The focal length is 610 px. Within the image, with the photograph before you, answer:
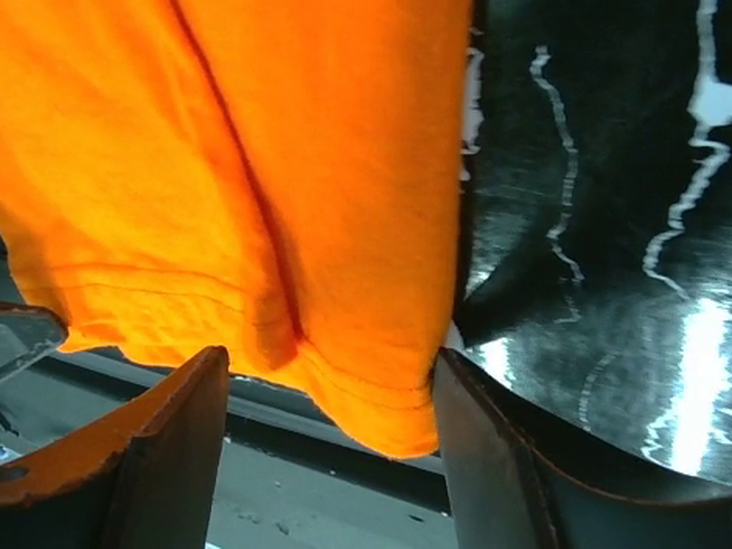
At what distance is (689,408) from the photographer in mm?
133

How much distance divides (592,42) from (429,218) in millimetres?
43

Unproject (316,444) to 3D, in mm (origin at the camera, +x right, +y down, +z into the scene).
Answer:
(-19, 64, 229)

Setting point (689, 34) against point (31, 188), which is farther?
point (31, 188)

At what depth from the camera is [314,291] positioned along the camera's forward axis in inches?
5.80

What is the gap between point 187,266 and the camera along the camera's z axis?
16.9 cm

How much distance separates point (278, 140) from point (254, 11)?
0.026 meters

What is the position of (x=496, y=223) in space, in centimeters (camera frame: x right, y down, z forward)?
(2.6, -1.0, 12.5)

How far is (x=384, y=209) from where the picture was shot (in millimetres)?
123

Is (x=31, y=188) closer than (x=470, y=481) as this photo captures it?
No

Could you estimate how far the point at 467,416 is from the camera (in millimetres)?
115

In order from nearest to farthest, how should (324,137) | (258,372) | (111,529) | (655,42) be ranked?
1. (111,529)
2. (655,42)
3. (324,137)
4. (258,372)

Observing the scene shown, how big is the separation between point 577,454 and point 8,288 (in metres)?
0.215

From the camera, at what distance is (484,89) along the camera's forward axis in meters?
0.109

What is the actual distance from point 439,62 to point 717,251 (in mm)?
58

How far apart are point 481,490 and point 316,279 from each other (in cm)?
6.2

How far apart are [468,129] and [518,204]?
0.018 metres

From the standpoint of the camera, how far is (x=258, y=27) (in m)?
0.113

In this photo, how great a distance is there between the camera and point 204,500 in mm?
122

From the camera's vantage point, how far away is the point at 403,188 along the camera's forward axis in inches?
4.69

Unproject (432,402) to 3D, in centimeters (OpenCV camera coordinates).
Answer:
(1.6, 3.1, 15.0)

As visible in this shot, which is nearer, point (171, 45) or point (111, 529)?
point (111, 529)

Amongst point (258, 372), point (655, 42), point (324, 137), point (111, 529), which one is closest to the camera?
point (111, 529)
